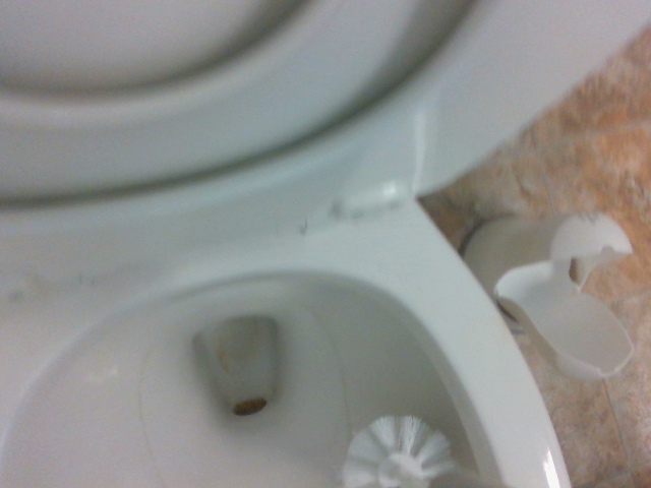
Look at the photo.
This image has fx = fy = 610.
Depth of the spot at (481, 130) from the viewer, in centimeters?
27.6 centimeters
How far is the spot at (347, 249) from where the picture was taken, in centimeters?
36.3 centimeters
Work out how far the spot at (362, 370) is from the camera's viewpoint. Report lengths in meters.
0.503 meters
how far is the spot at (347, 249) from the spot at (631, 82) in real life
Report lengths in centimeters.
62.1 centimeters
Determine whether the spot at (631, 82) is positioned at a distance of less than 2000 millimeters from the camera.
Yes
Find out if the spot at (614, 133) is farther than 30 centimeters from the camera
Yes
